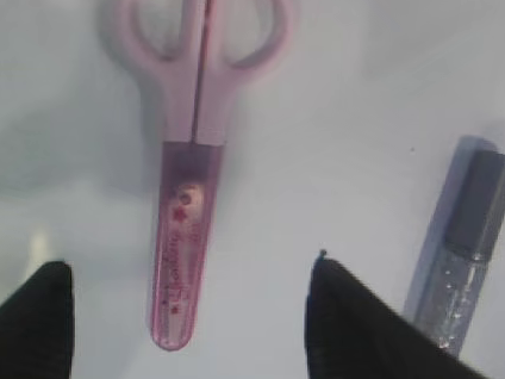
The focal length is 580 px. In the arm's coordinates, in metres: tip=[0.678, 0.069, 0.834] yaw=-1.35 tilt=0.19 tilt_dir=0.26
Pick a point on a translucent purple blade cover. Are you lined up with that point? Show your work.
Translucent purple blade cover: at (191, 203)
Going straight down, the gripper lands at: (188, 211)
Offset right in the picture ≈ 0.001 m
Offset up in the picture ≈ 0.003 m
Picture right, in the arm's axes = (cos(yaw), sin(yaw)) = (cos(-1.35), sin(-1.35)) = (0.219, -0.976)
Picture up, in the arm's axes = (-sin(yaw), cos(yaw)) = (0.976, 0.219)
Move = offset right × picture right + offset up × picture up = 0.001 × (0.219, -0.976) + 0.003 × (0.976, 0.219) = (0.003, 0.000) m
Target = tip + move = (0.678, 0.069) + (0.003, 0.000) = (0.681, 0.069) m
Length of the move = √(0.003² + 0.000²) = 0.003 m
Lined up (within 0.02 m)? 0.003 < 0.02, so yes
